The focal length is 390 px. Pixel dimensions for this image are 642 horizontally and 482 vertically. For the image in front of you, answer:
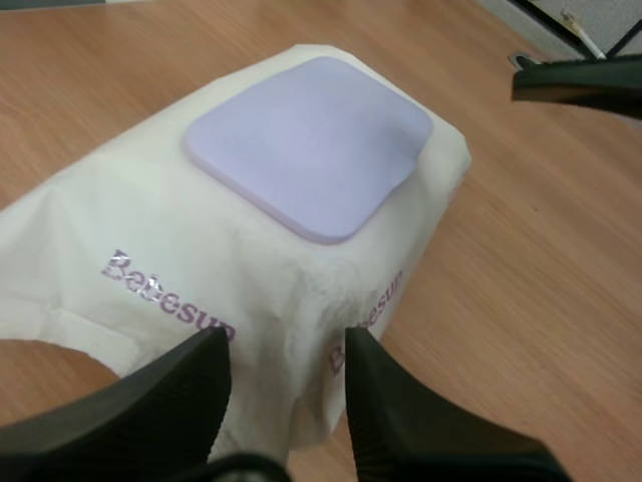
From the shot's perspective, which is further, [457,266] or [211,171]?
[457,266]

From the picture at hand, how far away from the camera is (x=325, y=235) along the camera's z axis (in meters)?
0.121

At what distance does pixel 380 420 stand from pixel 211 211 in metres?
0.079

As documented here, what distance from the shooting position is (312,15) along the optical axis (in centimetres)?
37.8

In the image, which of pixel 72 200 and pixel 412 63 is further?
pixel 412 63

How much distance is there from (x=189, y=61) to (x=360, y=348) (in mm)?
253

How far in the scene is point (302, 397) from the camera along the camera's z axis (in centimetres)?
11.4

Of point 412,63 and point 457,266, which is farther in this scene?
point 412,63

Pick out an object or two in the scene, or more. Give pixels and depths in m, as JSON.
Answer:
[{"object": "lilac lid", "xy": [310, 146], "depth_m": 0.145}]

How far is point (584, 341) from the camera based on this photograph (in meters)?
0.258

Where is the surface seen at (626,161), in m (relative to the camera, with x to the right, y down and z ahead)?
(0.360, -0.096, 0.466)

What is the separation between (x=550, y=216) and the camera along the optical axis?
1.085 ft

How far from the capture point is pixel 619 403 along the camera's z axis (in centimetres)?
23.7

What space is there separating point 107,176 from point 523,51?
0.617 meters

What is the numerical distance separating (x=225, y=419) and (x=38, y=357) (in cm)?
8.2

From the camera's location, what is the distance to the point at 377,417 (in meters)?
0.067

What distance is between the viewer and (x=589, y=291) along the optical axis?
291 mm

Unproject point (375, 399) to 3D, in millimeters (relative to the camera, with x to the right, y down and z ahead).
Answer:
(9, 29, 72)
